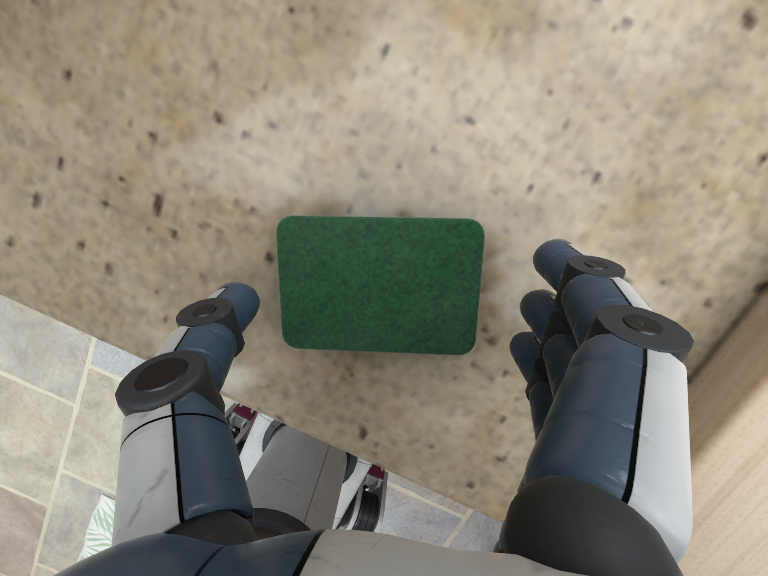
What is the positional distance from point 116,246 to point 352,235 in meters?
0.149

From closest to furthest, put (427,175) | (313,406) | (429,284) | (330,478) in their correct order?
(429,284) → (427,175) → (313,406) → (330,478)

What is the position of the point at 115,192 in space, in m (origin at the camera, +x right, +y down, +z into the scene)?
(-0.152, -0.054, 0.168)

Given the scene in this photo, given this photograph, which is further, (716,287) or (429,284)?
(716,287)

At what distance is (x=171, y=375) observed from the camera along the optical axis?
8.2 cm

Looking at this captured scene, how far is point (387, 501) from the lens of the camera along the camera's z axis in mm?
1304

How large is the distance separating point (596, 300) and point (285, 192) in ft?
0.490

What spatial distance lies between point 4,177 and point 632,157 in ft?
1.125

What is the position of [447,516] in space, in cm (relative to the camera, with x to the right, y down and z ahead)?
(27.8, 100.1, 130.2)

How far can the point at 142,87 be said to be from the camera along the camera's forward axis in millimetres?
156

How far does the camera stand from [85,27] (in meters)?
0.151

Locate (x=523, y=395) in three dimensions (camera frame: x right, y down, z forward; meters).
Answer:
(0.084, 0.065, 0.180)

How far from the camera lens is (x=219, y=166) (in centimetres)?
16.2

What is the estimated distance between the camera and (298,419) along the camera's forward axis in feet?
0.632

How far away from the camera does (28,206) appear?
17.3 centimetres

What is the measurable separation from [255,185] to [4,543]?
2640 millimetres

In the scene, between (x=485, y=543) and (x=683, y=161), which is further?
(x=485, y=543)

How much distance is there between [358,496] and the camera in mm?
738

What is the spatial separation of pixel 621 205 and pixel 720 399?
0.112 meters

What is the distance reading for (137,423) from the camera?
0.071 metres

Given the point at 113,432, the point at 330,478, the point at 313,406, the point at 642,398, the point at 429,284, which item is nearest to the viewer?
the point at 642,398

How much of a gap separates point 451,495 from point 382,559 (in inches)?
8.08

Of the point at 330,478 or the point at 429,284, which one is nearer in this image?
the point at 429,284
